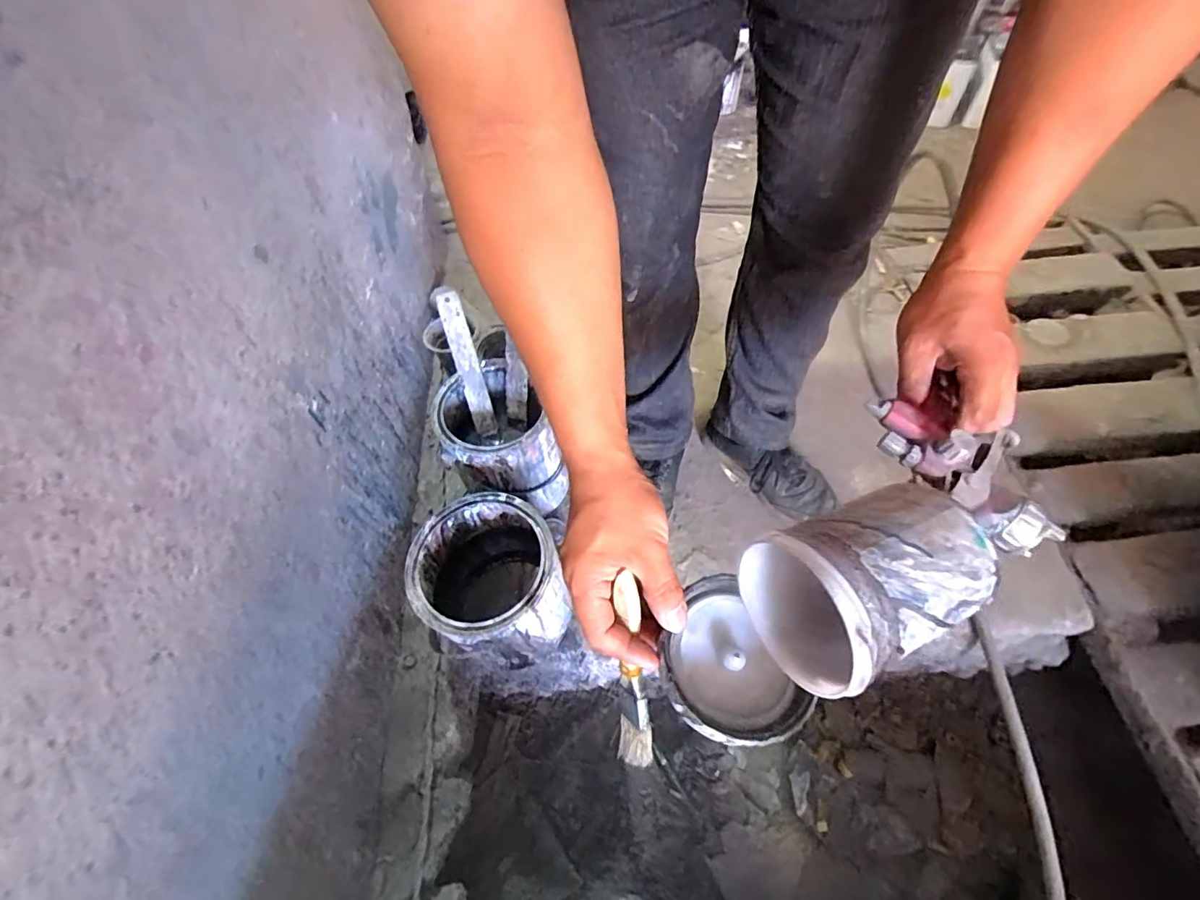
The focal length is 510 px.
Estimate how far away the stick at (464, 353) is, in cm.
70.5
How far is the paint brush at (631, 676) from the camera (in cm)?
34.8
